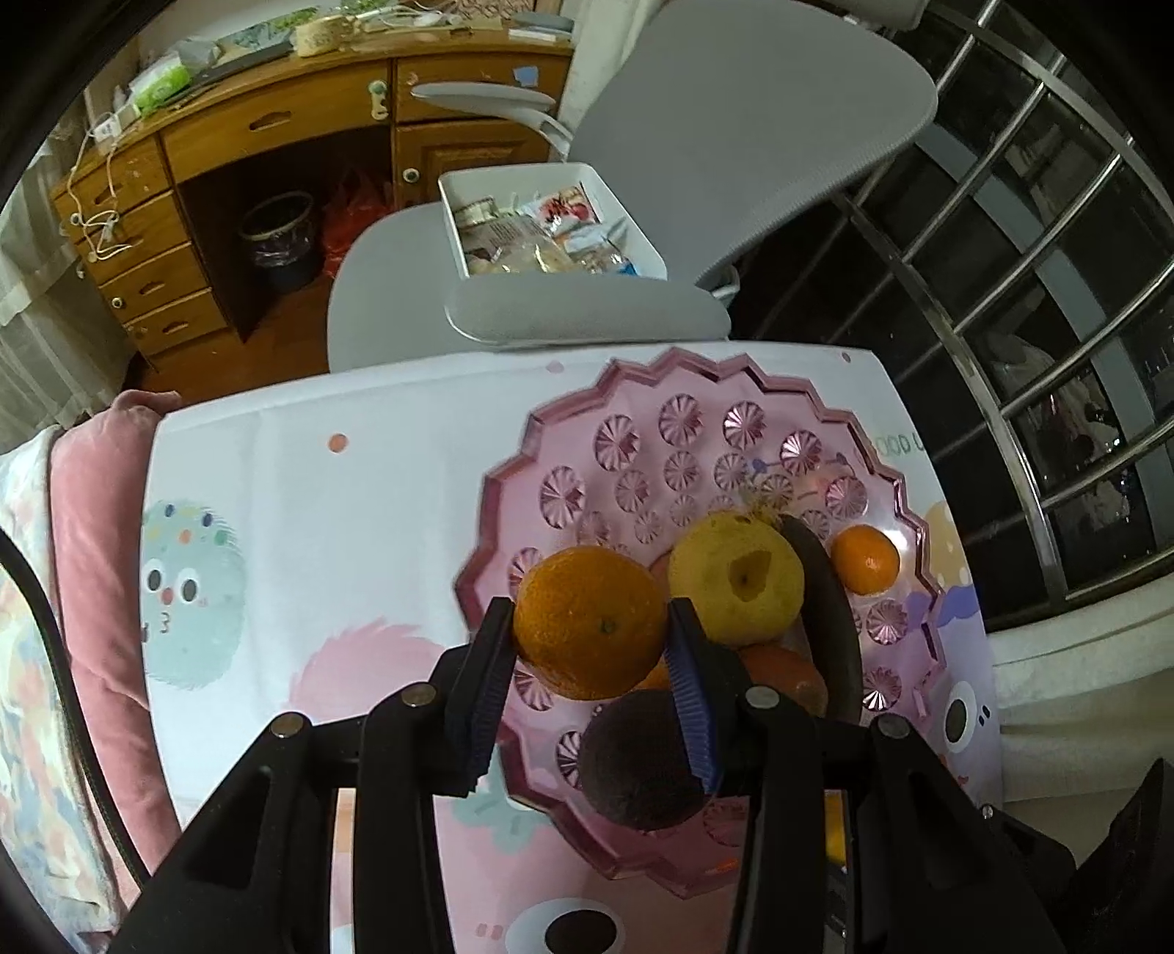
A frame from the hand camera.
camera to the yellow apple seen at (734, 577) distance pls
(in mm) 202mm
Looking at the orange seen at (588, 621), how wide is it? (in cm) 3.8cm
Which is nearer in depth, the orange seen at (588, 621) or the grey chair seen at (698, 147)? the orange
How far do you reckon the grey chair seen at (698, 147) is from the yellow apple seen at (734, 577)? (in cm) 48.0cm
